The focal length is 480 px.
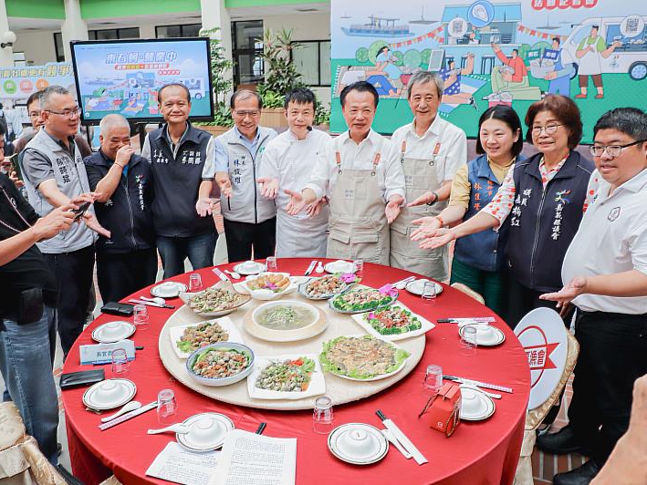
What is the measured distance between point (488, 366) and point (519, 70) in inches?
254

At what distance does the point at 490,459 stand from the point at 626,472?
1242 mm

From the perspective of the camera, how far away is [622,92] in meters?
6.99

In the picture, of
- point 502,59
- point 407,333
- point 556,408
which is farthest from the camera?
point 502,59

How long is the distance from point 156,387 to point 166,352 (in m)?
0.23

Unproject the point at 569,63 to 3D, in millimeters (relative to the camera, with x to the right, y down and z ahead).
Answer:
(3588, -2614, 7145)

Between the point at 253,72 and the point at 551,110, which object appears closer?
the point at 551,110

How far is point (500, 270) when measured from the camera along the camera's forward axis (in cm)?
314

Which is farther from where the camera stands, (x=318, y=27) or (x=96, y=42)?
(x=318, y=27)

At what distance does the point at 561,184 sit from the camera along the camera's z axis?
274 cm

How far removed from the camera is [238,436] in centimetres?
170

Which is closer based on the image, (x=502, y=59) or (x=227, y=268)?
(x=227, y=268)

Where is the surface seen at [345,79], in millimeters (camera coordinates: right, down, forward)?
(371, -2778, 8262)

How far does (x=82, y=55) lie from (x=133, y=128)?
1043 mm

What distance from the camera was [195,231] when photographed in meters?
3.68

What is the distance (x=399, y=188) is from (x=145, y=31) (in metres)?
16.5

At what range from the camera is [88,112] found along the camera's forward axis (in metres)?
5.29

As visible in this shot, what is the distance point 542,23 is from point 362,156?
208 inches

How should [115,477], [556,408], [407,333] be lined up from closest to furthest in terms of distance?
[115,477] < [407,333] < [556,408]

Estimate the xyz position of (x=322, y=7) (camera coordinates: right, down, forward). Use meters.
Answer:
(-0.03, -5.90, 12.14)

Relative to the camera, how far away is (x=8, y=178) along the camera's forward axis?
253 centimetres

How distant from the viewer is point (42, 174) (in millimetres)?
3035

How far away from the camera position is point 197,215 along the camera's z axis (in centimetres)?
364
